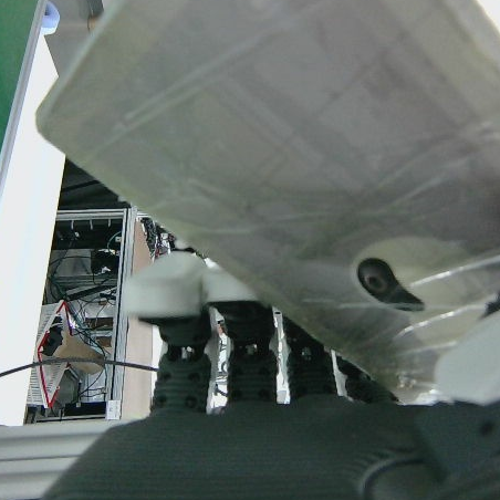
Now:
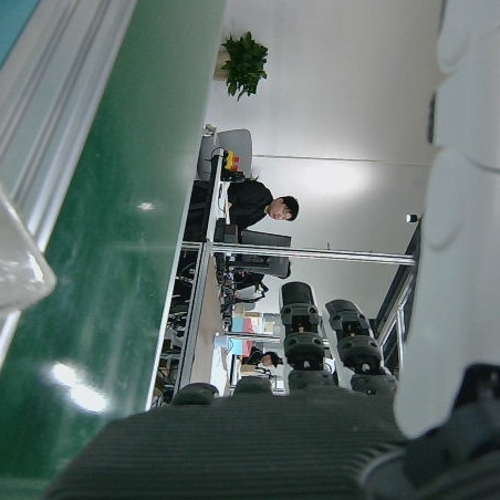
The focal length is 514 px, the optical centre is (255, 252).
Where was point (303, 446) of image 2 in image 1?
on the gripper
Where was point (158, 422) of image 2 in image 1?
on the gripper
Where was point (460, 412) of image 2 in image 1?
on the gripper
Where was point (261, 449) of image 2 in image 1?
on the gripper
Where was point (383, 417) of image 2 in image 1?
on the gripper
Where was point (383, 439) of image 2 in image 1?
on the gripper
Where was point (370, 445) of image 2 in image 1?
on the gripper
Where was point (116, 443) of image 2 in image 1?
on the gripper
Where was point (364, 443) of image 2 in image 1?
on the gripper
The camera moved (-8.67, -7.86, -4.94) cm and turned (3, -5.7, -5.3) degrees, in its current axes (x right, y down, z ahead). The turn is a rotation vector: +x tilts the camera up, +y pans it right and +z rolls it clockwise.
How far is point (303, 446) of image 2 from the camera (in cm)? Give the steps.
Same point in image 1: it moves with the camera, so can't triangulate
Estimated depth ≈ 10.5 cm
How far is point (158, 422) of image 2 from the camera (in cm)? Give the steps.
Same point in image 1: it moves with the camera, so can't triangulate
Estimated depth ≈ 11.8 cm
